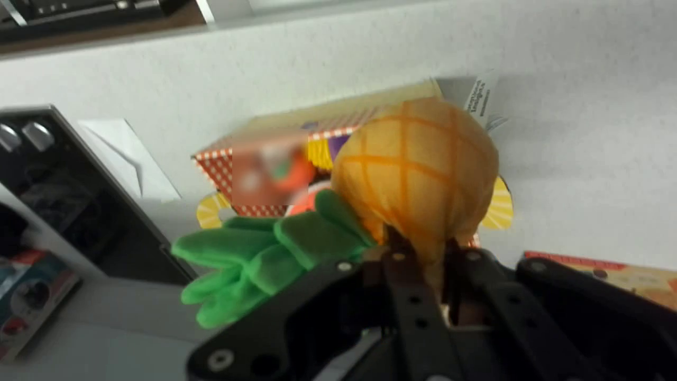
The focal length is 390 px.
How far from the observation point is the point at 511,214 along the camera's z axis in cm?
32.6

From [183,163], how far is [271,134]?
254 mm

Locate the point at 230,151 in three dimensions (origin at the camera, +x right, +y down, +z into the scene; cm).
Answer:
(-10.6, -3.8, 37.7)

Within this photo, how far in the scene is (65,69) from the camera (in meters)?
0.50

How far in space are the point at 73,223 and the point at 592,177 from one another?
914 mm

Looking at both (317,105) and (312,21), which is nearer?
(312,21)

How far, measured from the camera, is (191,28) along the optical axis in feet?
1.42

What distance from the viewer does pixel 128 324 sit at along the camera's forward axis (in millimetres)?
915

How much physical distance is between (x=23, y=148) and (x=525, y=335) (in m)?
0.77

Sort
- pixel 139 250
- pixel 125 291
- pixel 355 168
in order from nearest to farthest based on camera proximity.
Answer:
1. pixel 355 168
2. pixel 139 250
3. pixel 125 291

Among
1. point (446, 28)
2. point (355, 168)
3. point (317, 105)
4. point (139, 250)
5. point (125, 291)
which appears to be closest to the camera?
point (355, 168)

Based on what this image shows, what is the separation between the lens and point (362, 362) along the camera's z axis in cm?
8.7

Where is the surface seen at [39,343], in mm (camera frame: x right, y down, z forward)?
(-726, 369, 938)

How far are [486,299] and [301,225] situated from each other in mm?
87

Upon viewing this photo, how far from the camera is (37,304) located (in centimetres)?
93.4

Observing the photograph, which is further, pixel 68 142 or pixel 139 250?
pixel 139 250

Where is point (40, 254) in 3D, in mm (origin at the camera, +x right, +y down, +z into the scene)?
(-725, 153, 941)

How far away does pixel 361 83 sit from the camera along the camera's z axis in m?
0.40

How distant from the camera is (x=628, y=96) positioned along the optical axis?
341 millimetres

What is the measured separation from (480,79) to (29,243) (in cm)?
109.0

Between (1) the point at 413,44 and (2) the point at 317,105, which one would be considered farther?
(2) the point at 317,105

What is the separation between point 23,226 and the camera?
88.2cm

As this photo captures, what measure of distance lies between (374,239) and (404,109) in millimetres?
57
